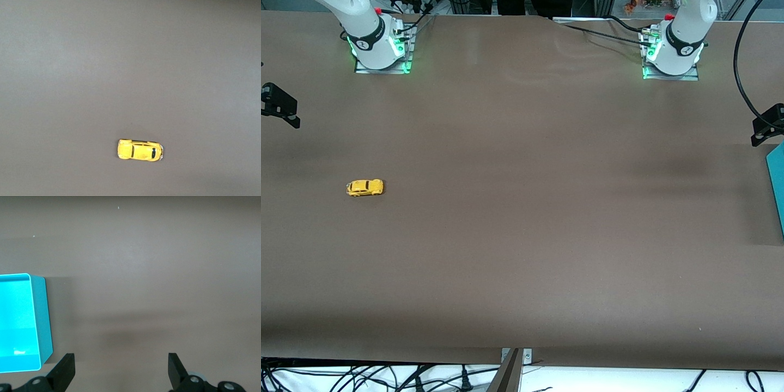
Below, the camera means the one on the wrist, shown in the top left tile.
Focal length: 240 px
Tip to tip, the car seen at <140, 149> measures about 11.2 cm.
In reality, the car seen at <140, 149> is 4.6 cm wide.
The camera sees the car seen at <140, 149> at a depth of 56.4 cm.
